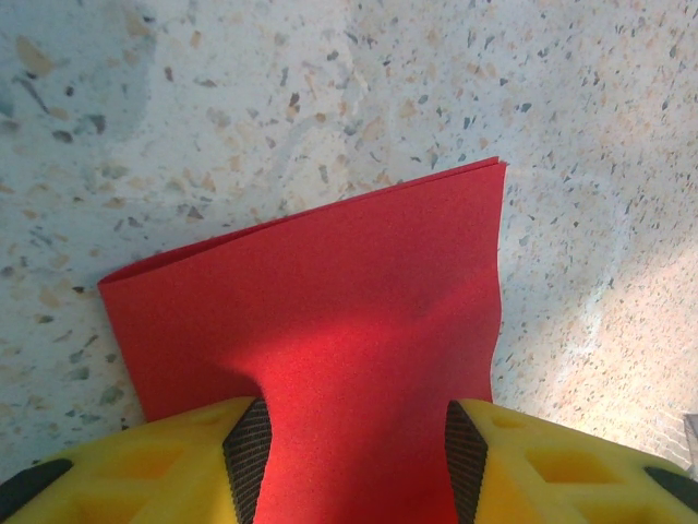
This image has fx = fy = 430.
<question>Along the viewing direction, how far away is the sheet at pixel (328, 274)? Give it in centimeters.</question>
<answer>I'd say 8.9 centimeters.</answer>
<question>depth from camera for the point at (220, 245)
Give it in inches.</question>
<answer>Maybe 2.9 inches.</answer>
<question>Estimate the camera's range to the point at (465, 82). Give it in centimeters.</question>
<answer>Somewhere near 9.3 centimeters.</answer>
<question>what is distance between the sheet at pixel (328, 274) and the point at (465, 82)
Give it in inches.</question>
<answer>They're about 2.0 inches apart.</answer>
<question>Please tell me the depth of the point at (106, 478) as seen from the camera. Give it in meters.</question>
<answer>Looks like 0.060 meters.</answer>
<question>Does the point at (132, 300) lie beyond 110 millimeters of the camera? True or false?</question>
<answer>False</answer>
